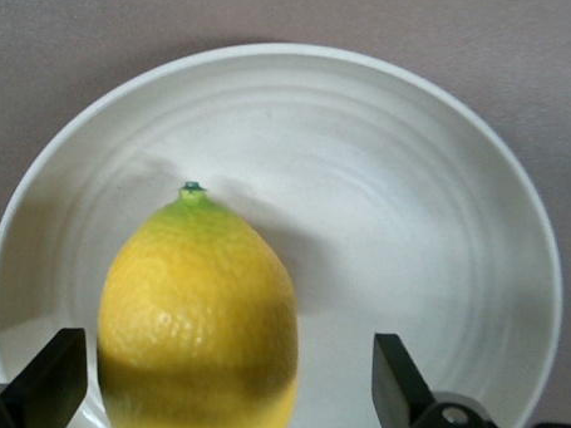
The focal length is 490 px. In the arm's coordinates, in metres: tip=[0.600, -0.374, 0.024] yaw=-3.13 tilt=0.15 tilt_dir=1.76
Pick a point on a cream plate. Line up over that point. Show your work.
Cream plate: at (458, 181)
Going straight down, the gripper lands at: (230, 356)
Gap right in the image ≈ 0.079 m
Gap up in the image ≈ 0.055 m
Image right, in the arm's axes = (cos(yaw), sin(yaw)) = (cos(-3.13), sin(-3.13)) = (-1.000, -0.012)
Image up, in the arm's axes = (-sin(yaw), cos(yaw)) = (0.012, -1.000)
Move = gap right × image right + gap up × image up = 0.079 × (-1.000, -0.012) + 0.055 × (0.012, -1.000) = (-0.078, -0.056) m
Goal = tip + move = (0.600, -0.374) + (-0.078, -0.056) = (0.522, -0.430) m
Distance to move = √((-0.078)² + (-0.056)²) = 0.096 m
Lined up already (within 0.02 m)? 0.096 ≥ 0.02, so no
